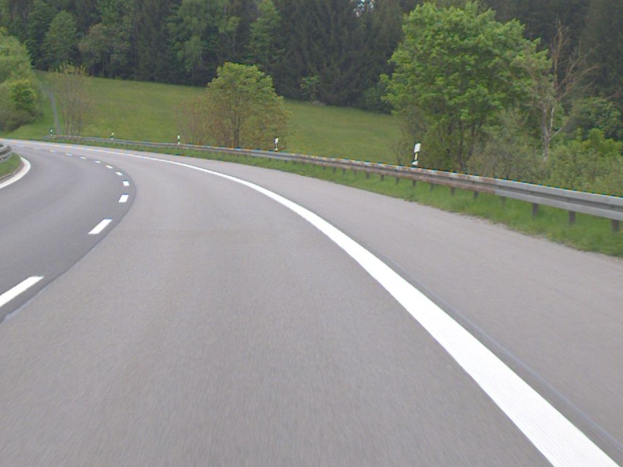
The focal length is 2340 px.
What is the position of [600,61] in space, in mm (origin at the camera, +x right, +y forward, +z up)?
(9758, 79045, 5756)

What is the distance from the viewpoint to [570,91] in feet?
261

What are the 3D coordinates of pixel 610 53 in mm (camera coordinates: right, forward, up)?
(10092, 79112, 6036)

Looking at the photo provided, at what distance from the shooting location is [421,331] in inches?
737

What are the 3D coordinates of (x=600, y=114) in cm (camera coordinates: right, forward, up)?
(983, 7958, 401)

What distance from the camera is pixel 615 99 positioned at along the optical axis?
262 feet

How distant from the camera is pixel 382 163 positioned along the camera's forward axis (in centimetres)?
7321

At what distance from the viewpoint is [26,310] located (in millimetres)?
20589

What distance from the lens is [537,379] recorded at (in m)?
14.9

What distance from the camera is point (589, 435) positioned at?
1215cm

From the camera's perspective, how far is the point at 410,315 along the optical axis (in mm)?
20312

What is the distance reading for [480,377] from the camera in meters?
15.2
